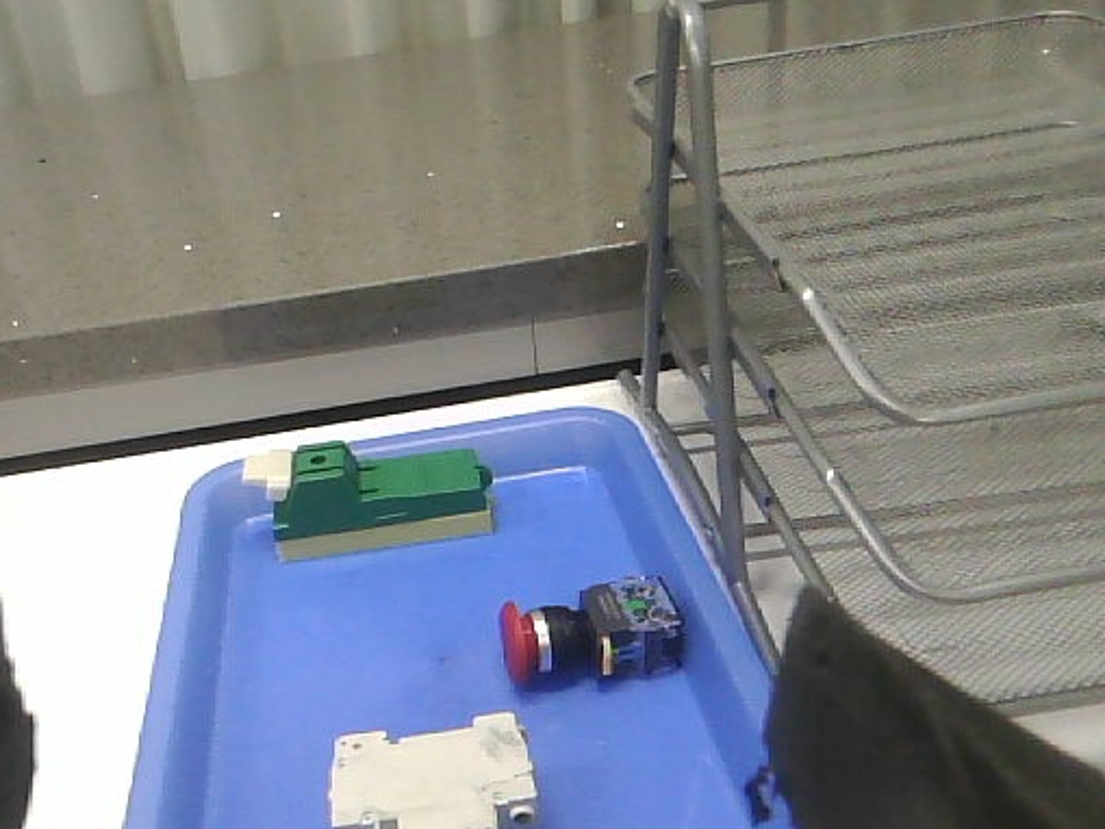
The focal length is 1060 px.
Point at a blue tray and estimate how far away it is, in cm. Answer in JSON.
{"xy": [283, 658], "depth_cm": 51.9}
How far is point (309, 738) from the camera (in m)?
0.473
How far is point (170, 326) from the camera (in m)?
0.664
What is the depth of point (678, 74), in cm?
49.6
